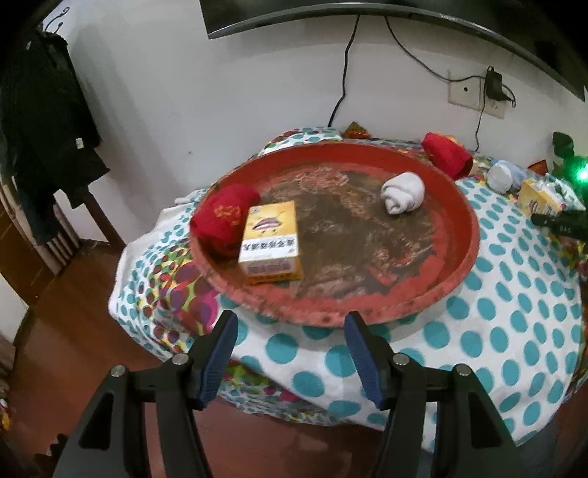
Question: What's the small yellow medicine box at [270, 253]'s width?
1) 2.6 centimeters
2) 5.1 centimeters
Answer: 2

Question: Distance of the red round tray at [382, 266] from the lens?
1) 19.9 centimeters
2) 12.4 centimeters
3) 31.8 centimeters
Answer: 1

